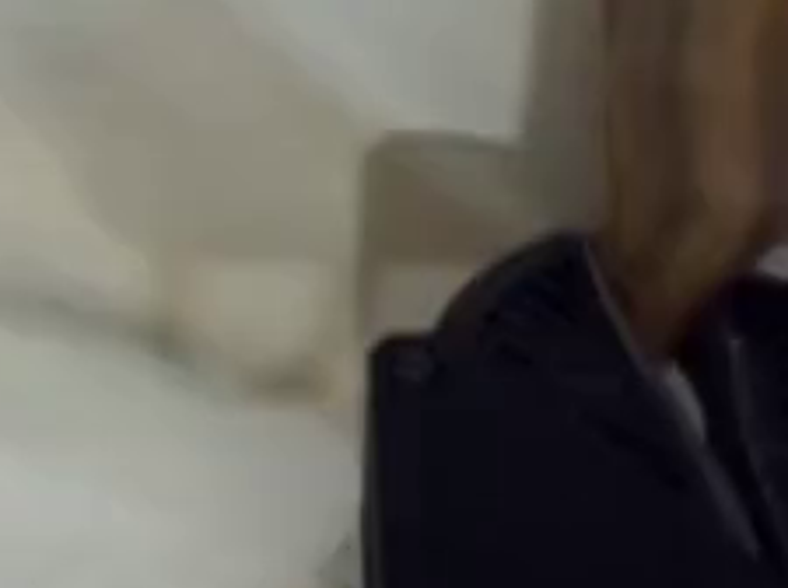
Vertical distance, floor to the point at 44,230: 0.0 cm
